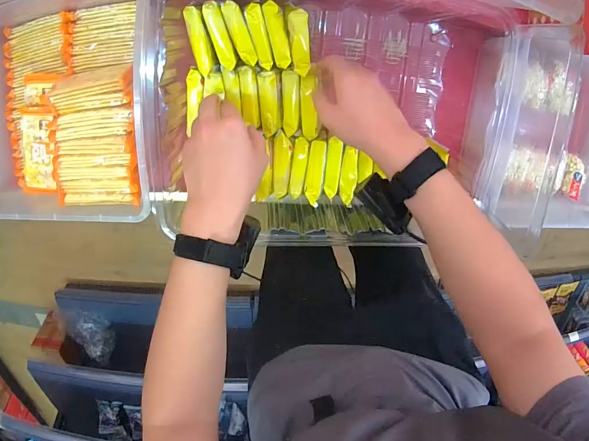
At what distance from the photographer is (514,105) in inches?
15.42

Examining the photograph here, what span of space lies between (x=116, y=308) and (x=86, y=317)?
15.5cm

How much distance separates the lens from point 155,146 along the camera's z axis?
389mm

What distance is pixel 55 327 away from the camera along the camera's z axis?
140.0 centimetres

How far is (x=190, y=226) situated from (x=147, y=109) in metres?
0.147

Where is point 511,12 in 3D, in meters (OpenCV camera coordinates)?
(0.273, -0.267, 0.334)

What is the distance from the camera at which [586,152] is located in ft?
1.755

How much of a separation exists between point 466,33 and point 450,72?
3.03 inches

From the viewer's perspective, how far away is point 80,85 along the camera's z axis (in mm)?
369

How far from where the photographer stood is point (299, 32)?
0.395m

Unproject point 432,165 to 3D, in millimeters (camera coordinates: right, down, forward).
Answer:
(138, -55, 337)

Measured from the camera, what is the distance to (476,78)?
50.7 centimetres

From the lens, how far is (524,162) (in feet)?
1.644

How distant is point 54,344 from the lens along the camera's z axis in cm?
140.6

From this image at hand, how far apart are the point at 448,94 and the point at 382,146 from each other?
25.9 cm

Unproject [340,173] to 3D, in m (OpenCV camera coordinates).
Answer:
(0.065, -0.067, 0.501)

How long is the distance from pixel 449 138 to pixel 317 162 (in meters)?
0.234
